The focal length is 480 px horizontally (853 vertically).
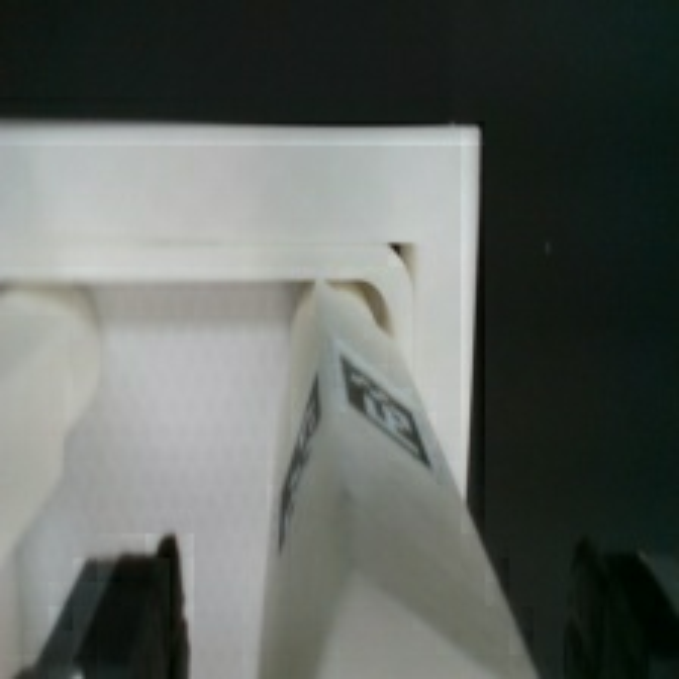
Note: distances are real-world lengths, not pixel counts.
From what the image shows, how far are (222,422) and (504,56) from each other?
13.3cm

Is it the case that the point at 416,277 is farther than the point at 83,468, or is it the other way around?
the point at 83,468

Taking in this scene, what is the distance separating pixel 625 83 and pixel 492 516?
0.110m

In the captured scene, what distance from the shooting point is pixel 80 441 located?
181mm

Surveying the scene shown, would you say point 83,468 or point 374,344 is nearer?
point 374,344

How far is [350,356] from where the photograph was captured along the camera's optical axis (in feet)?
0.385

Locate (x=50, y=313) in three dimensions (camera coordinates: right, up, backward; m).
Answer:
(-0.091, 0.004, -0.149)

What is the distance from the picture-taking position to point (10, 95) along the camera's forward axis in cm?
16.6

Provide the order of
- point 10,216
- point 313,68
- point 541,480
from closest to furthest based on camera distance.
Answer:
point 10,216 < point 313,68 < point 541,480

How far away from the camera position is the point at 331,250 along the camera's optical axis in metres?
0.156

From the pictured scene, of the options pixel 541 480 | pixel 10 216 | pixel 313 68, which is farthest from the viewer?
pixel 541 480

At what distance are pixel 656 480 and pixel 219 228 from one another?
0.194 metres

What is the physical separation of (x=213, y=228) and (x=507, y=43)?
0.114 m

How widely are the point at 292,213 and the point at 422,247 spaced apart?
4.3 centimetres

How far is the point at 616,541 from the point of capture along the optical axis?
8.39 inches

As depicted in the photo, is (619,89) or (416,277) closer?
(416,277)

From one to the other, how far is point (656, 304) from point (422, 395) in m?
0.109

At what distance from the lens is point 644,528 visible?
0.701 ft

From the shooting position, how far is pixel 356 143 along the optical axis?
0.153m

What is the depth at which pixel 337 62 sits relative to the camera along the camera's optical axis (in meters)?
0.175

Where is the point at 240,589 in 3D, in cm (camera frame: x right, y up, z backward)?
(-4.3, -5.9, -19.7)

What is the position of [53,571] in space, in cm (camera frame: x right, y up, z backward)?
(-11.4, -5.2, -18.8)

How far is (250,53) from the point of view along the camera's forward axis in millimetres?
172
